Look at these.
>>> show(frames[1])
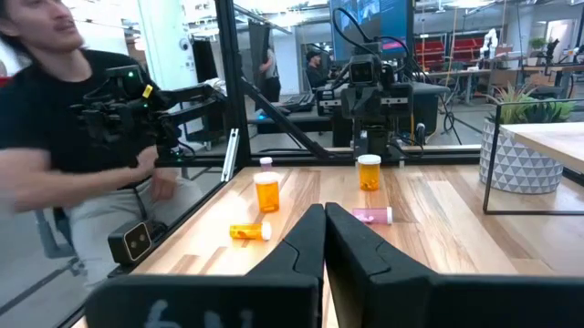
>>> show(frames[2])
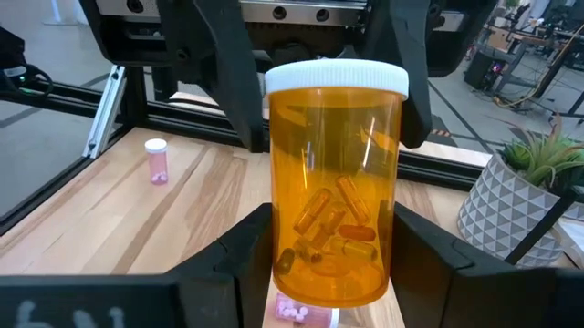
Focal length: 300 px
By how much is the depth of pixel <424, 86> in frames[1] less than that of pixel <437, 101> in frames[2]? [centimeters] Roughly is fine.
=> 241
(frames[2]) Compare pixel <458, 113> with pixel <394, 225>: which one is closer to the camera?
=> pixel <394, 225>
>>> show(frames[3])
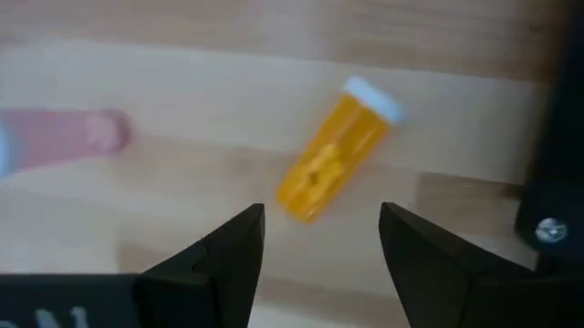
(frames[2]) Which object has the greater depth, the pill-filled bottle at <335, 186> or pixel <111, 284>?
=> pill-filled bottle at <335, 186>
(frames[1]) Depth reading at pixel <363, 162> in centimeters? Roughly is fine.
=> 59
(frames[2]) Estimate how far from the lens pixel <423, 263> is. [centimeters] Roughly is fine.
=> 7
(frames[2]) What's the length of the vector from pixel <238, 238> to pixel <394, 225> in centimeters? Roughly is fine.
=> 5
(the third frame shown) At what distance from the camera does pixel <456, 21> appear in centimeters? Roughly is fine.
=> 12
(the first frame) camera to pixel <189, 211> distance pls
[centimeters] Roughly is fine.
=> 58
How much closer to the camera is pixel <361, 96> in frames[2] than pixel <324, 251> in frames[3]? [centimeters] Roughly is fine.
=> 8
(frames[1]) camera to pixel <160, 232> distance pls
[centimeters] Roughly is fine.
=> 50
